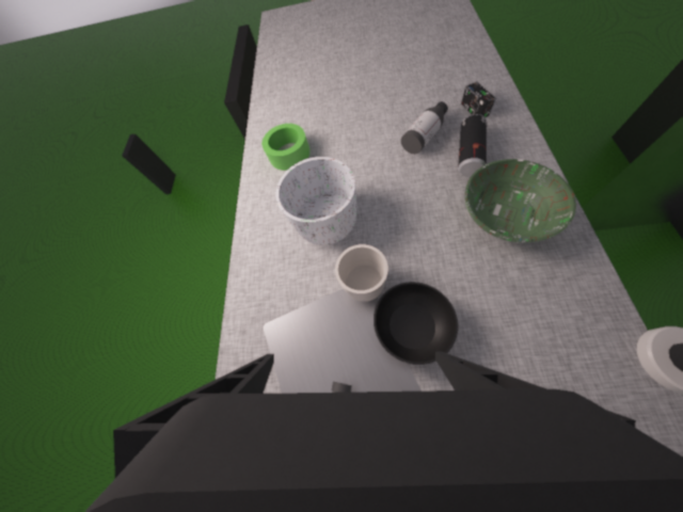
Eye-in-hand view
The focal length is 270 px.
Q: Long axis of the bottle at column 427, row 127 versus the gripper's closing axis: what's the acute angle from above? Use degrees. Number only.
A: 51
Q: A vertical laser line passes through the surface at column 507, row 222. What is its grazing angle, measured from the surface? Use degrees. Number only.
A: 90
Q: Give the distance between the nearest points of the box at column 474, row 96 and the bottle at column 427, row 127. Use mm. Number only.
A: 57
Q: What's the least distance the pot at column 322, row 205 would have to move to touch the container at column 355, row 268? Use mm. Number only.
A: 54
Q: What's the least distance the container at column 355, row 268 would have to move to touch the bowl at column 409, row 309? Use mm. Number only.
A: 9
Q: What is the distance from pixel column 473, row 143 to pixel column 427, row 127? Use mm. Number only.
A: 104
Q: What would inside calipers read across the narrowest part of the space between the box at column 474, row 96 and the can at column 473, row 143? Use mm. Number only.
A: 40
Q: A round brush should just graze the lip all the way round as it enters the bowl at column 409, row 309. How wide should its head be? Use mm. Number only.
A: 123
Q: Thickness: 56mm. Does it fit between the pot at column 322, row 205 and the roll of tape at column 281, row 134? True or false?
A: true
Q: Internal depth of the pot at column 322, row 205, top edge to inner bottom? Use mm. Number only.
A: 97
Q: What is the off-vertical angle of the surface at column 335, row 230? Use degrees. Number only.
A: 5
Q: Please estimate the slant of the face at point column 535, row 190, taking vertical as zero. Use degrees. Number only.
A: 45
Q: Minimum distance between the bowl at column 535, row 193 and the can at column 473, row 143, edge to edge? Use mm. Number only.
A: 12
